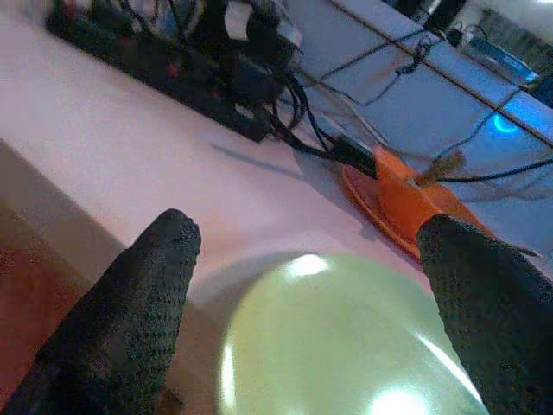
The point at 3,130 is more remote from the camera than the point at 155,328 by 13.4 cm.
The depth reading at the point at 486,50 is 49.6 cm.
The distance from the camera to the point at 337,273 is 24.6 cm.
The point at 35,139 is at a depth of 21.2 cm.
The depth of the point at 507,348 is 6.4 cm.
